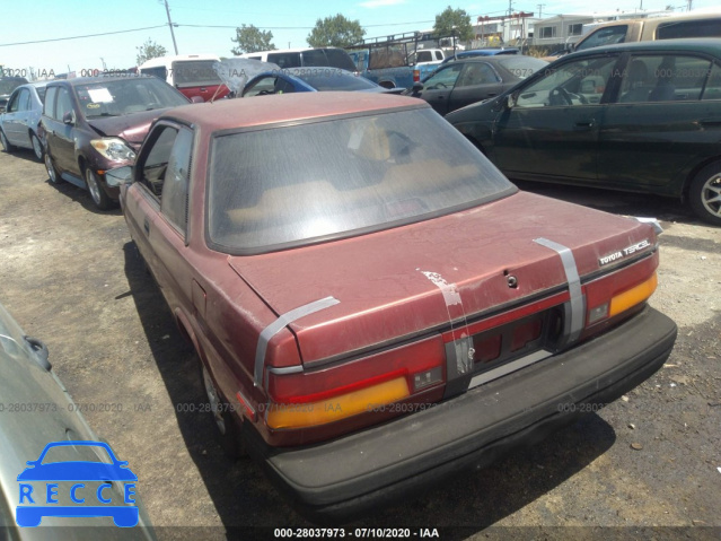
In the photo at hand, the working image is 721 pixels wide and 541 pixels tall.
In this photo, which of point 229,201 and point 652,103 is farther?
point 652,103

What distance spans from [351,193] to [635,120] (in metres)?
4.02

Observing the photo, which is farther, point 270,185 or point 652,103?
point 652,103

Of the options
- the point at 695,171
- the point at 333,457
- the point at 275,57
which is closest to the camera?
the point at 333,457

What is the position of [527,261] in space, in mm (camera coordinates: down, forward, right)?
(-33, 2005, 617)

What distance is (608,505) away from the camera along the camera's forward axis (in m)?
2.26

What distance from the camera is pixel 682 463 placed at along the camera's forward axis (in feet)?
7.99

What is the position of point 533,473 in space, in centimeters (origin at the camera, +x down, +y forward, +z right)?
(92, 247, 79)

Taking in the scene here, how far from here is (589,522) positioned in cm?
219

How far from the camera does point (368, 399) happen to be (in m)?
1.78

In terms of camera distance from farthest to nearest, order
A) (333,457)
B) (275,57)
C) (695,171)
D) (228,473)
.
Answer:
(275,57) > (695,171) > (228,473) > (333,457)

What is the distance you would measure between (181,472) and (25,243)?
5.08 metres

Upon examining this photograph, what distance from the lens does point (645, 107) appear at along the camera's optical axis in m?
5.20

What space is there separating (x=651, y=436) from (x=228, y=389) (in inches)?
79.4

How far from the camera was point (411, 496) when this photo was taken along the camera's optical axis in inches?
71.0

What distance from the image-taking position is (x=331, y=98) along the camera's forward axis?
9.74 ft

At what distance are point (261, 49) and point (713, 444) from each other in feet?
277

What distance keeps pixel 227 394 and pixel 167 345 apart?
1890 millimetres

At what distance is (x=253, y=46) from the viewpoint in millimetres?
78861

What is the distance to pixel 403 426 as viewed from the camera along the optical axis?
73.2 inches

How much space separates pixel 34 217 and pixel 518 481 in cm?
745

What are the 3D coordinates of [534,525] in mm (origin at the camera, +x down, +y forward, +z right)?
(1036, 2202, 705)
